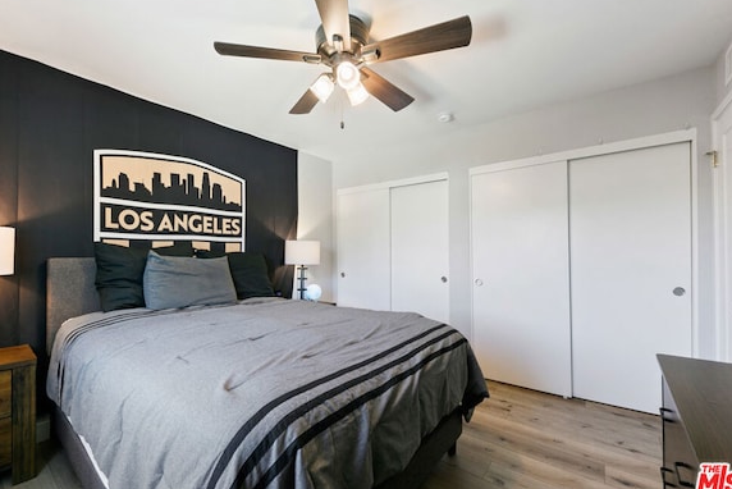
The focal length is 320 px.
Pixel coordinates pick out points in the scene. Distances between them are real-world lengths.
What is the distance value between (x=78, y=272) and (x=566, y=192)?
12.2ft

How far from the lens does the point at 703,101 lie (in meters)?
2.32

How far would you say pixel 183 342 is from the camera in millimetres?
1400

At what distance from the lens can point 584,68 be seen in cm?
227

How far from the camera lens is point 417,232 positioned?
12.0 feet

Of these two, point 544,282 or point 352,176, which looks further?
point 352,176

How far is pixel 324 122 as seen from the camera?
3078mm

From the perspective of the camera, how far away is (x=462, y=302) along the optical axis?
3.34m

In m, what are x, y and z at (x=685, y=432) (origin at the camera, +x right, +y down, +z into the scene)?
(0.78, 0.46, 0.86)

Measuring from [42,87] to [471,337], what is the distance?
3921 mm

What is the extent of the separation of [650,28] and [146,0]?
8.89ft

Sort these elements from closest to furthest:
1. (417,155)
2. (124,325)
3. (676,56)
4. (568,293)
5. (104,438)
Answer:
(104,438)
(124,325)
(676,56)
(568,293)
(417,155)

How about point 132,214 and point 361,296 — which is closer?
point 132,214

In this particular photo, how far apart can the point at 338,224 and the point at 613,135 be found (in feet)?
9.54

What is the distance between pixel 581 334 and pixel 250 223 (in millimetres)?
3158

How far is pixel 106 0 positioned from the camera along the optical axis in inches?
58.7

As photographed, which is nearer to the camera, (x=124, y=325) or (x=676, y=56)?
(x=124, y=325)

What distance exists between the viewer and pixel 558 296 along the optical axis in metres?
2.86

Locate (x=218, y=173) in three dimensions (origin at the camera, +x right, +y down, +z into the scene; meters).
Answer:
(-1.42, -0.68, 3.01)

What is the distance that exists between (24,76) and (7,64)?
0.30 feet

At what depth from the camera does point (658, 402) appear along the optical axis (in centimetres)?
252

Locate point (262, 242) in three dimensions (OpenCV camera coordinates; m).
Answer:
(-1.12, -0.03, 3.45)

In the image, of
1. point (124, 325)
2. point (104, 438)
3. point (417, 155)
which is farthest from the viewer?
point (417, 155)
